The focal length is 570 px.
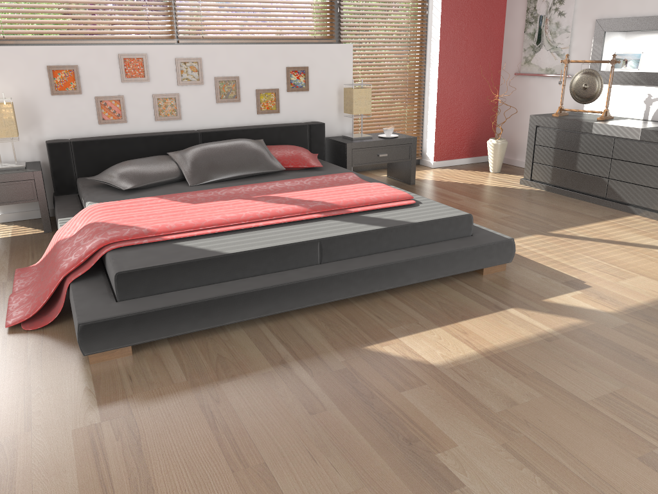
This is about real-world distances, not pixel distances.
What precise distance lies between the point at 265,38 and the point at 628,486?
4316 millimetres

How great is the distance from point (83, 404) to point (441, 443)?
1.22 metres

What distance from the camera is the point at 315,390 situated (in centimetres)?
204

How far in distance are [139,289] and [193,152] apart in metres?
1.77

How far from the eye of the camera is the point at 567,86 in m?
5.18

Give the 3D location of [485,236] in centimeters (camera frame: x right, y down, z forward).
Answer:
(85, -6, 309)

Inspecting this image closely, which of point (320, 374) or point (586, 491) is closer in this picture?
point (586, 491)

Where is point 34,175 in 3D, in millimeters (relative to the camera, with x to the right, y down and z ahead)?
(-1930, -465, 3732)

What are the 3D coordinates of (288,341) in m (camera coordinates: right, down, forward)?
(-0.17, 0.39, 2.39)

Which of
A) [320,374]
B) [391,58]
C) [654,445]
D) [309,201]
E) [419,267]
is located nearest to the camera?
[654,445]

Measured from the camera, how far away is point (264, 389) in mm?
2051

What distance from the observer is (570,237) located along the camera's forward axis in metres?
3.66

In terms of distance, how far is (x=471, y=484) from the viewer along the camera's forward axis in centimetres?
160

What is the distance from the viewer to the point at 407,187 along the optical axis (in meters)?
5.02

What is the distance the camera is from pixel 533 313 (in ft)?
8.57

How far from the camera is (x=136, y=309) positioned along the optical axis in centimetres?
226

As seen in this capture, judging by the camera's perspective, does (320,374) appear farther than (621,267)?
No

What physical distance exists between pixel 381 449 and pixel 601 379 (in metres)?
0.92

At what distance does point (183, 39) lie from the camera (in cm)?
461

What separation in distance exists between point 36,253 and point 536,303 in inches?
114

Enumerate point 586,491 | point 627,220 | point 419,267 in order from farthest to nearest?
point 627,220
point 419,267
point 586,491

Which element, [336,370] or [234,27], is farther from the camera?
[234,27]

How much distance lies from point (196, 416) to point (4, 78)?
10.3ft
